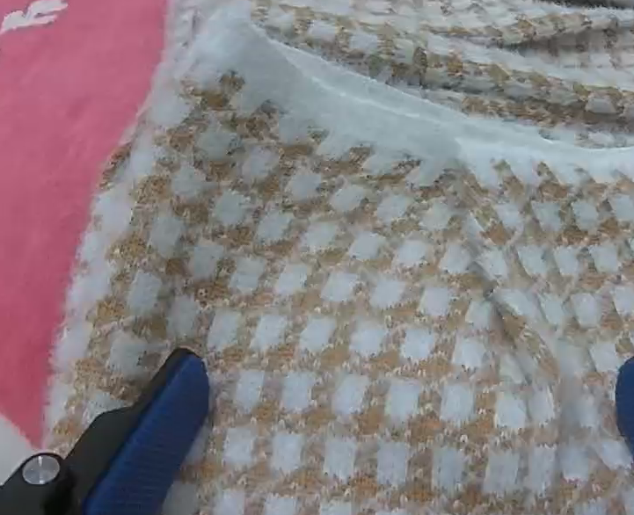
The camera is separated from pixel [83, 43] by 0.207 m.
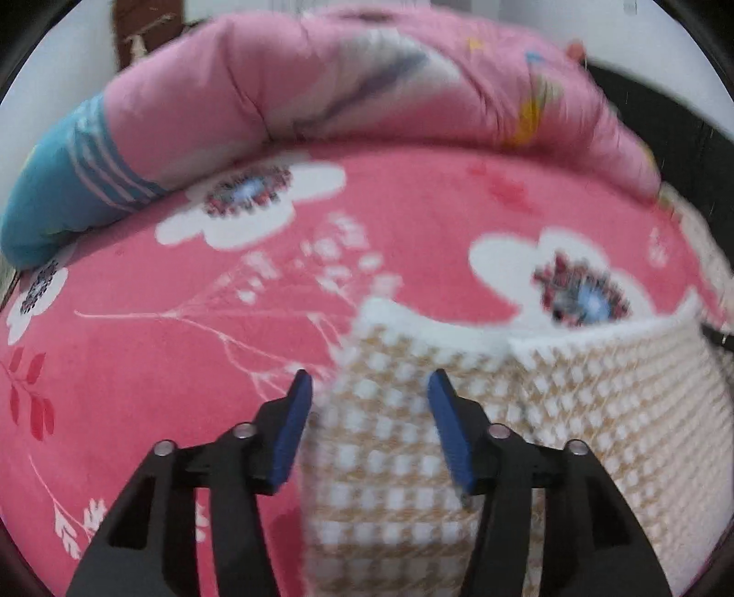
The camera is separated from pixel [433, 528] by 0.088 m.
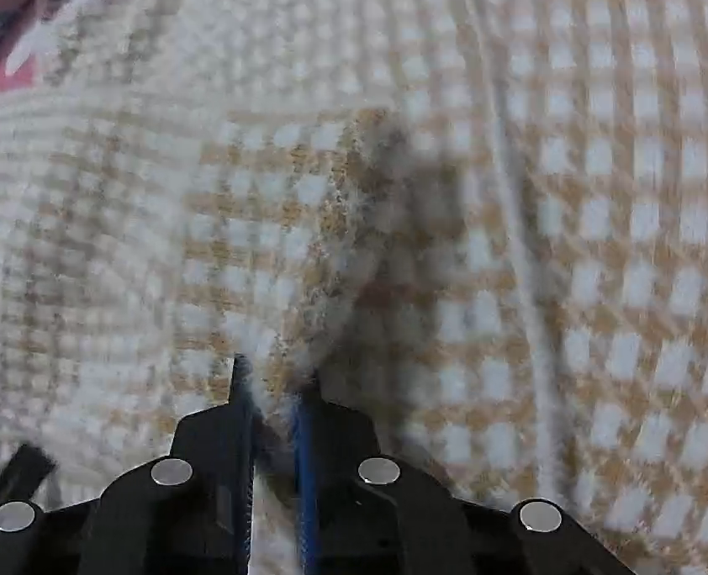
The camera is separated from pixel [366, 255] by 0.112 m.
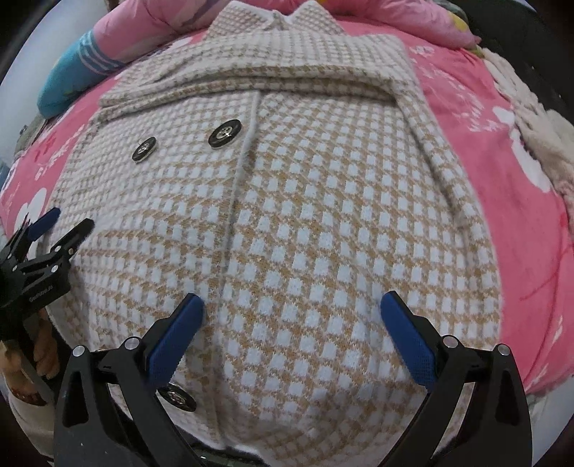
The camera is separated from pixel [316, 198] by 0.122 m.
